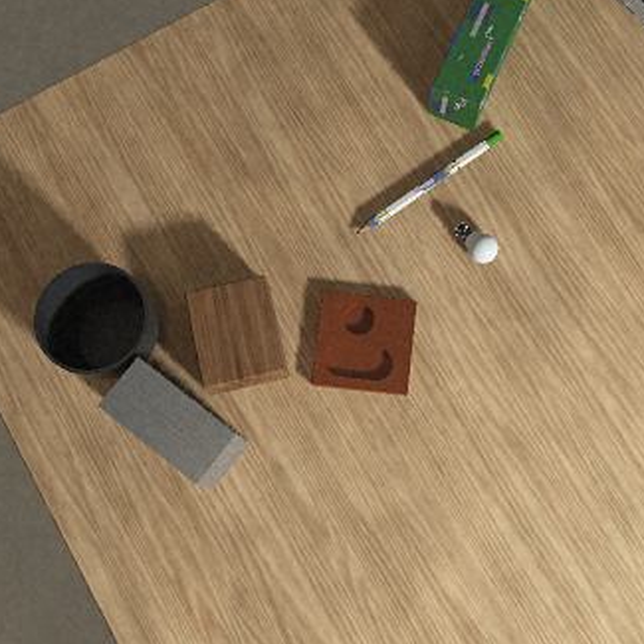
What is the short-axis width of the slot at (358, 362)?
2.6 cm
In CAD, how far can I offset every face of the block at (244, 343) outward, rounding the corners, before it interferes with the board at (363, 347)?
1.8 cm
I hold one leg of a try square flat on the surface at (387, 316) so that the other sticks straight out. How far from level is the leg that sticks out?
90°
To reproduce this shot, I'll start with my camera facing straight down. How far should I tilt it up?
12°
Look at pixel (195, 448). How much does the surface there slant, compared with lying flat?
0°
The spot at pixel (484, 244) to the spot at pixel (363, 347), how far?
12.5 cm
